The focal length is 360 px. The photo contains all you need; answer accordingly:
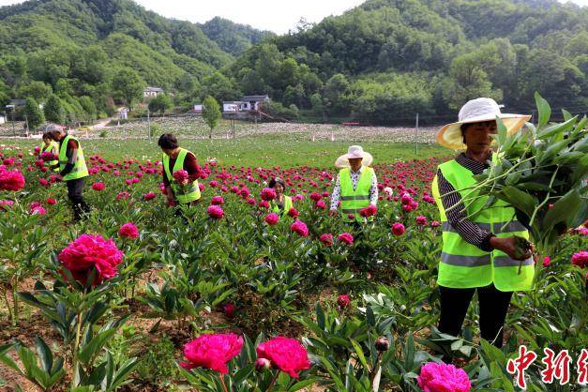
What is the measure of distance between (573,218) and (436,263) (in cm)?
201

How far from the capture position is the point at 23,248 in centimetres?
304

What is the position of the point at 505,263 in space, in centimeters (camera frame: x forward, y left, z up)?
(220, -130, -41)

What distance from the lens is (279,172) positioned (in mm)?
11186

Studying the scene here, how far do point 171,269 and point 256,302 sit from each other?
856 millimetres

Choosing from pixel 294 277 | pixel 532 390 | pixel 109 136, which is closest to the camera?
pixel 532 390

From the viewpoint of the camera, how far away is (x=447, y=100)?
60315mm

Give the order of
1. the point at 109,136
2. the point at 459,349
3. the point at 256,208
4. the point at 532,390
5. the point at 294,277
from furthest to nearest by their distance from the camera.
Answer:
the point at 109,136, the point at 256,208, the point at 294,277, the point at 459,349, the point at 532,390

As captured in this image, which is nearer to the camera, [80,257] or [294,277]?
[80,257]

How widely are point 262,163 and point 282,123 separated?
173ft

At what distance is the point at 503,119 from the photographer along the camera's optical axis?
8.21 feet

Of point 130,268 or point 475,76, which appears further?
point 475,76

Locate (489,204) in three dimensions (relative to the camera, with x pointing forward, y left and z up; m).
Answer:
(1.86, -1.01, -0.05)

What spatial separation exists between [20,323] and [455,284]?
128 inches

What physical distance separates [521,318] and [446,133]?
1.64m

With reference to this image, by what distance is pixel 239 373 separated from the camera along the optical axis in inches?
53.8

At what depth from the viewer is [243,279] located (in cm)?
323

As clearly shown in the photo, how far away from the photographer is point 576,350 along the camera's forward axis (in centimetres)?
202

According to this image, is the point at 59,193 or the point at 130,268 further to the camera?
the point at 59,193

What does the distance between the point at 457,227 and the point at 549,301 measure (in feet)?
4.29

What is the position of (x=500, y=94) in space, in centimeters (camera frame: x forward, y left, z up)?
(5658, -3261, 1607)

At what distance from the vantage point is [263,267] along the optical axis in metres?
3.31

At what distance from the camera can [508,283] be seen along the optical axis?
86.5 inches
